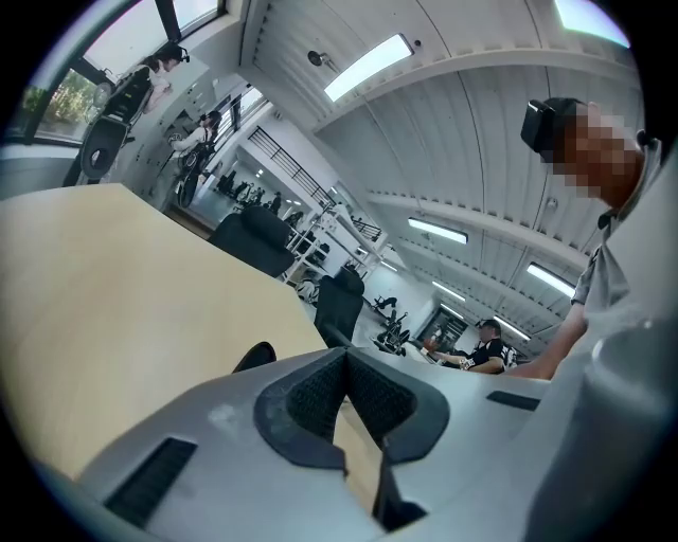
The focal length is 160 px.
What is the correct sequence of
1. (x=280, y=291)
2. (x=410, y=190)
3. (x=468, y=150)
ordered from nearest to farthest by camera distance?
(x=280, y=291) → (x=468, y=150) → (x=410, y=190)

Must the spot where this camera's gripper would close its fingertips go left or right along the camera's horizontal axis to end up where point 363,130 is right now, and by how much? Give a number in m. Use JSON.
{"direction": "right", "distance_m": 0.315}

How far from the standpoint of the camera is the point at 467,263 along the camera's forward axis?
3106 millimetres

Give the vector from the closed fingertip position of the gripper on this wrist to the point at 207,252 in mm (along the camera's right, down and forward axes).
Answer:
(-523, -120, 390)

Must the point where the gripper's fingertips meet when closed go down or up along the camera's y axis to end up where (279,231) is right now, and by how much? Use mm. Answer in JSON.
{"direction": "up", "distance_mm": 283}

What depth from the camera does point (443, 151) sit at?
145.9 centimetres

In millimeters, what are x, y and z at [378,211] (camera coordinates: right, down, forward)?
(966, -1566, 4045)

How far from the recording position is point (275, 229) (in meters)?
0.898

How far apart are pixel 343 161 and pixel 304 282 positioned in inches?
103.58

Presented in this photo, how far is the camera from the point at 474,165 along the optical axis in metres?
1.310

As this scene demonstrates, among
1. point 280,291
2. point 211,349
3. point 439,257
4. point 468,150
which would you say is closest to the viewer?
point 211,349

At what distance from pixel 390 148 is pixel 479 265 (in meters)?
2.911

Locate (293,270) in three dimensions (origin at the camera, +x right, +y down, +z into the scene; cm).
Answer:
(-90.6, 1.1, 291.1)

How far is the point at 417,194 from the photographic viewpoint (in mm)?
2505

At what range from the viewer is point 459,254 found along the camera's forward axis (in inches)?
122.69

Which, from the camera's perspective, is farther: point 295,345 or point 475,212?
point 475,212

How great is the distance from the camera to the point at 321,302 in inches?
45.69

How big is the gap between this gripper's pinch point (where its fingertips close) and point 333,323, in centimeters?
116.7

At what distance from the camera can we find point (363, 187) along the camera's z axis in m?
3.510

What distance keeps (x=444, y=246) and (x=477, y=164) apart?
7.453 feet

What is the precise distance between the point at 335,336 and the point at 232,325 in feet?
1.679

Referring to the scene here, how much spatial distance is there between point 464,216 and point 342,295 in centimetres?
216.1

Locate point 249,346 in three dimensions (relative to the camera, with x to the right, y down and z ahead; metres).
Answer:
(-0.217, 0.180, 0.321)

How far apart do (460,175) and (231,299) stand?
2510mm

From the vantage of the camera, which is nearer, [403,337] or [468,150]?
[468,150]

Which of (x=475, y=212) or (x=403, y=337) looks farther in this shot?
(x=403, y=337)

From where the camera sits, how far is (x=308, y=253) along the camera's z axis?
297.4 centimetres
